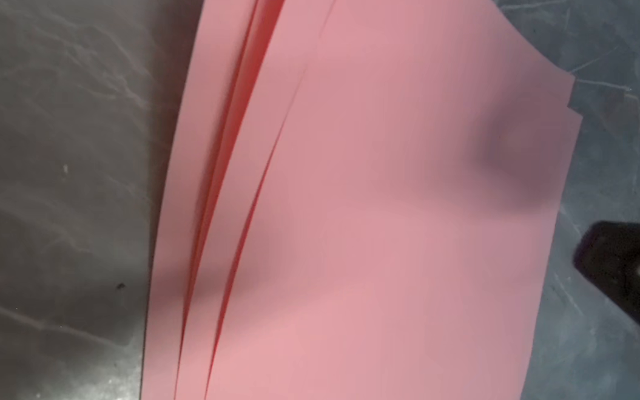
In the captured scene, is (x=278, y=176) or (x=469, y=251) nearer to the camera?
(x=278, y=176)

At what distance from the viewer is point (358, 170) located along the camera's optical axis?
0.16 metres

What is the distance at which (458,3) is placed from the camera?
0.19 m

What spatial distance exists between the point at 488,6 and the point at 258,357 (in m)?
0.17

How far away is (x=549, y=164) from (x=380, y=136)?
0.14 m

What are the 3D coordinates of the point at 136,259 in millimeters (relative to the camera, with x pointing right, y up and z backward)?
(-54, -16, -110)

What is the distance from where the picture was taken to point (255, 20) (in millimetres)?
124

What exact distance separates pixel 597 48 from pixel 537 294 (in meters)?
0.14

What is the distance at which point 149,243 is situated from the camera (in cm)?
11.2

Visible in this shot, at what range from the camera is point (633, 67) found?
0.33 meters

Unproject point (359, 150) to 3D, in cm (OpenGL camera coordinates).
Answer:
(1.2, 1.6, -15.7)

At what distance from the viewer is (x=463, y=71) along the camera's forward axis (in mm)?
197

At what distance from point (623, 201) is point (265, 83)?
305mm

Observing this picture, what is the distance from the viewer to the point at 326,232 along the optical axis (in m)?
0.15

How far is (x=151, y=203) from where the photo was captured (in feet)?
0.37

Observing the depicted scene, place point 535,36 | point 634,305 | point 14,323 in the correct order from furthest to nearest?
point 535,36, point 634,305, point 14,323

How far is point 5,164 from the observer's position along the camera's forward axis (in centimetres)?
8.6

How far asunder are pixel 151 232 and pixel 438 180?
0.414 feet

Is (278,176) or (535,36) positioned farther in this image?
(535,36)

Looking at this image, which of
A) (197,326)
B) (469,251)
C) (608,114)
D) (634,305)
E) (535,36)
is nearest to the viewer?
(197,326)

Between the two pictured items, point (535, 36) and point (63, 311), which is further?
point (535, 36)

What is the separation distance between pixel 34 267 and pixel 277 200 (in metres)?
0.08

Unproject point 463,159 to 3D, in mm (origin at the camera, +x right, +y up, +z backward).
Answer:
(60, 16, -205)
